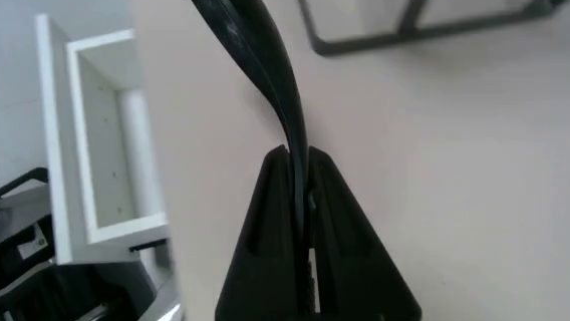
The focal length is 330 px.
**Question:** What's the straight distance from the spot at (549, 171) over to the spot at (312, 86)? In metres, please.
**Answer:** 0.140 meters.

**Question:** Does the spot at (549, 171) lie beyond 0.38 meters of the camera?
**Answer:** No.

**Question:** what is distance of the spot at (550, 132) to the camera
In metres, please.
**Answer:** 0.190 meters.

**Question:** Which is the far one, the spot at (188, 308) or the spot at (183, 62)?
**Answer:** The spot at (183, 62).

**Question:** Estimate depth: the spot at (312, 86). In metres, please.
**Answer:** 0.192 meters.

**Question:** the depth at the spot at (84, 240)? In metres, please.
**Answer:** 0.424 meters.

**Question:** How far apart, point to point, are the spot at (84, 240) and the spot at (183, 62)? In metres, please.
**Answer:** 0.352 meters.

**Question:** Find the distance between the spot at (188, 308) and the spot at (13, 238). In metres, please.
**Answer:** 0.770 meters.

